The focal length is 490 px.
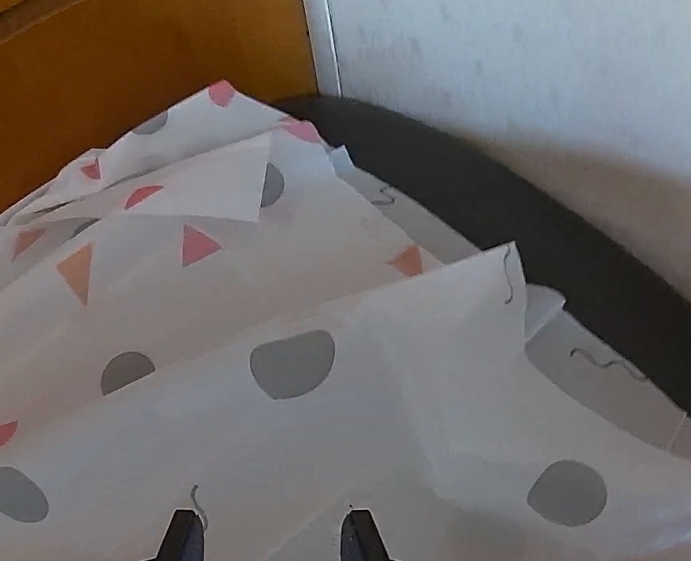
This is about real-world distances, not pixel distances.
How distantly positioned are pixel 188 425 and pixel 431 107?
0.315 meters

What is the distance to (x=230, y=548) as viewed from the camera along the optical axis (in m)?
0.161

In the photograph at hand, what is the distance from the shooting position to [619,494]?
0.141 meters

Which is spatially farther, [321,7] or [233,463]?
[321,7]

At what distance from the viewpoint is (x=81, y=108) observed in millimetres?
315

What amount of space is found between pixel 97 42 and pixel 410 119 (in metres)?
0.246

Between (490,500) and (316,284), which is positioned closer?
(490,500)

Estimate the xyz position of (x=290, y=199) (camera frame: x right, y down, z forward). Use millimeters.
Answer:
(-32, -49, 288)

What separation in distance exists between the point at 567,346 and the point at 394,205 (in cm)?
13.1

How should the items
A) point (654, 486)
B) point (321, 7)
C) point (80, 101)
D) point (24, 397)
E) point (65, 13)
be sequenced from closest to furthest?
point (654, 486)
point (24, 397)
point (65, 13)
point (80, 101)
point (321, 7)

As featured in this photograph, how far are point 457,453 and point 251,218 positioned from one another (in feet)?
0.557

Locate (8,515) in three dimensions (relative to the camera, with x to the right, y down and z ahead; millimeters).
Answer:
(-147, 96, 155)

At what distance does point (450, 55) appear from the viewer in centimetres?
33.1

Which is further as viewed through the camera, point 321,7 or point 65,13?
point 321,7

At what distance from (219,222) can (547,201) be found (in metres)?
0.210

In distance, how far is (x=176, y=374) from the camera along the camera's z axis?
16.6 centimetres

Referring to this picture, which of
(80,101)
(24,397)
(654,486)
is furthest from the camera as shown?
(80,101)

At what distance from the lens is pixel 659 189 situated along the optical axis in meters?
0.249

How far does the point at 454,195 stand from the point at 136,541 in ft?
0.866

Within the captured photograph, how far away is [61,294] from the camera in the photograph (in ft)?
0.782

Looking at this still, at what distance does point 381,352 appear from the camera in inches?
6.46

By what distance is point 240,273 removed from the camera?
0.256 metres

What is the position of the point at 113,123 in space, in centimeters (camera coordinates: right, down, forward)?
(-17.4, -13.3, 33.9)
